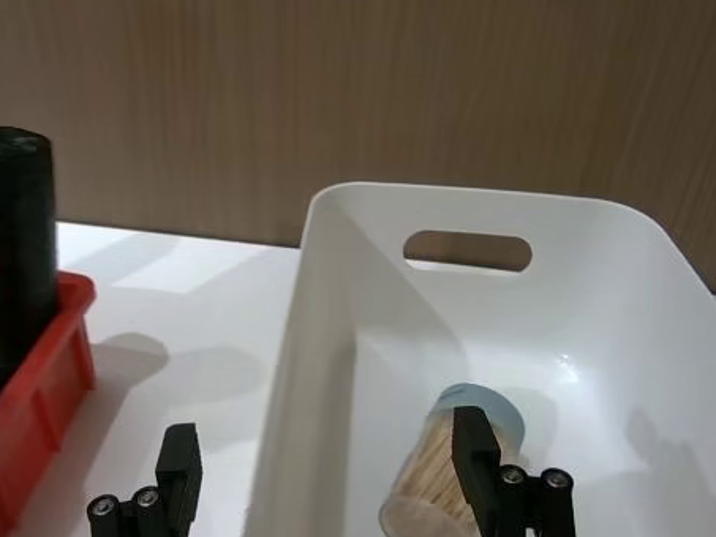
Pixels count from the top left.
1. how far away is the spot at [517, 209] from the camera in this shot
I need it in centimetres.
37 cm
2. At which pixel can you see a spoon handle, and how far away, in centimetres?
spoon handle not visible
